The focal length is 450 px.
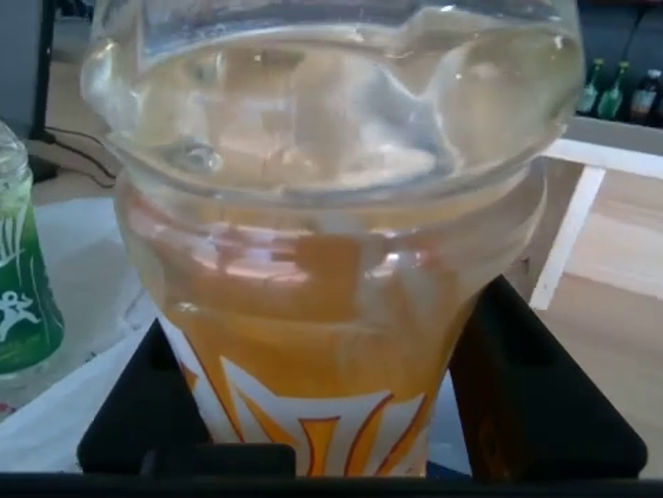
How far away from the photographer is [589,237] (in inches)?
20.32

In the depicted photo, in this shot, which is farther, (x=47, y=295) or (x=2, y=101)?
(x=2, y=101)

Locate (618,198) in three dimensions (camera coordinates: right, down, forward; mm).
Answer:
(294, -52, 485)

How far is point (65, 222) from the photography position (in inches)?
14.83

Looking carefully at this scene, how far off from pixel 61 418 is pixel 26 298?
0.10 meters

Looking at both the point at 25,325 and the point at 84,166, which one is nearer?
the point at 25,325

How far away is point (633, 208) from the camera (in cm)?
48.5

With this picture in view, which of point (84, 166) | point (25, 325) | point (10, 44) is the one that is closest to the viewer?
point (25, 325)

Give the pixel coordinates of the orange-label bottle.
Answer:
(332, 237)

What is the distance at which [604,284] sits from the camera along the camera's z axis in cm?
53.1

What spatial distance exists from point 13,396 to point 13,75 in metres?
0.35

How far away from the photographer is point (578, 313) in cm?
47.6

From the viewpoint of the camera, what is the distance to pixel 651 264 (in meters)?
0.51

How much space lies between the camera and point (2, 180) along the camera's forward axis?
0.25 m

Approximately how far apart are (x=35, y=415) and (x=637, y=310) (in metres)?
0.54

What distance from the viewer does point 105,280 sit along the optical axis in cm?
38.6

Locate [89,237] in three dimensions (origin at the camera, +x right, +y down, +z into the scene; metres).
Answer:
(-0.209, -0.010, 0.382)

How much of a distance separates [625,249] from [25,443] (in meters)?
0.56
